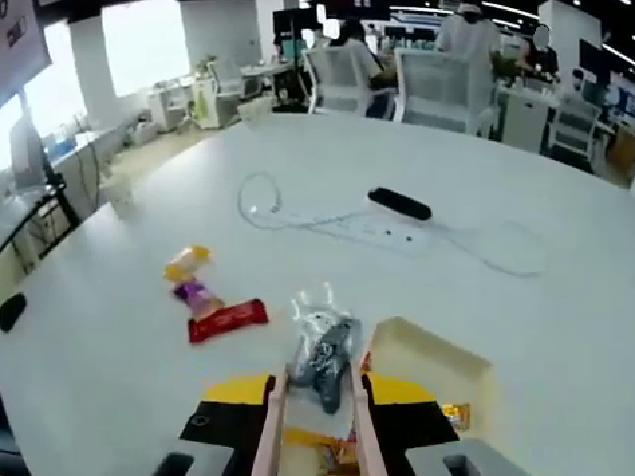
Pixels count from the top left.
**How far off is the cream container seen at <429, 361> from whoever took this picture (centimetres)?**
22 centimetres.

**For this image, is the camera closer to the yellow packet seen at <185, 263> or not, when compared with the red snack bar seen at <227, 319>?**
No.

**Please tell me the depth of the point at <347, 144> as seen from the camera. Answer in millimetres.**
481 millimetres.

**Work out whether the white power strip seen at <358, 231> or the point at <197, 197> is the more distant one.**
The point at <197, 197>.

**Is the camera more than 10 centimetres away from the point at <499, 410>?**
Yes.

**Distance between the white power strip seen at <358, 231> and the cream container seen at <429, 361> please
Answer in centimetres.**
17 centimetres.

